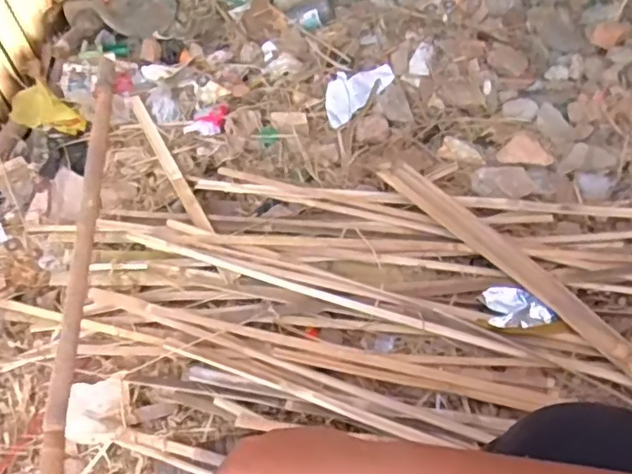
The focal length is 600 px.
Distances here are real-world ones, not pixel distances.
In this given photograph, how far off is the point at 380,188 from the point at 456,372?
360 mm

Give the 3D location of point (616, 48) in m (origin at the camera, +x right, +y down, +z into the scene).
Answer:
(0.604, -0.379, 1.209)

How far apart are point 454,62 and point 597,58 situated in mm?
271

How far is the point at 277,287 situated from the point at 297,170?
0.903 ft

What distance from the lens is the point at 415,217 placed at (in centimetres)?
94.8

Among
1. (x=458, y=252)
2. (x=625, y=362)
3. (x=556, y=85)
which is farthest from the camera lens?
(x=556, y=85)

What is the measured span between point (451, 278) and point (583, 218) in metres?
0.260

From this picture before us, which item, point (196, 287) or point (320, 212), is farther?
point (320, 212)

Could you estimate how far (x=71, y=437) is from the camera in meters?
0.830

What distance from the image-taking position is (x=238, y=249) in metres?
0.926

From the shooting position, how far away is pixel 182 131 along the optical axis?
116.1cm

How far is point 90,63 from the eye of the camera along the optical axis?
1.331 m

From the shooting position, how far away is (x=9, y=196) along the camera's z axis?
1.126m

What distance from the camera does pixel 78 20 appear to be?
137.6cm

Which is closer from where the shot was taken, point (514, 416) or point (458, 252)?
point (514, 416)

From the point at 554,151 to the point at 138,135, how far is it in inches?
31.02

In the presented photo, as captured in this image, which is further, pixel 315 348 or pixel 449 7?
pixel 449 7

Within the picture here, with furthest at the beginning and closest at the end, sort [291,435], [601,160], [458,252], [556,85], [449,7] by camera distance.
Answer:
[449,7]
[556,85]
[601,160]
[458,252]
[291,435]

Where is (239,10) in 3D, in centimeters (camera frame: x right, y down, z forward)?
(-18.1, -53.6, 142.2)

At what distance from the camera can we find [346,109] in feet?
3.850

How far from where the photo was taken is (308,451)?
336mm

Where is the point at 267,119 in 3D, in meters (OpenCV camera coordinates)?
(-0.095, -0.229, 1.170)

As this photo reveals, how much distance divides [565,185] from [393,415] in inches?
20.00
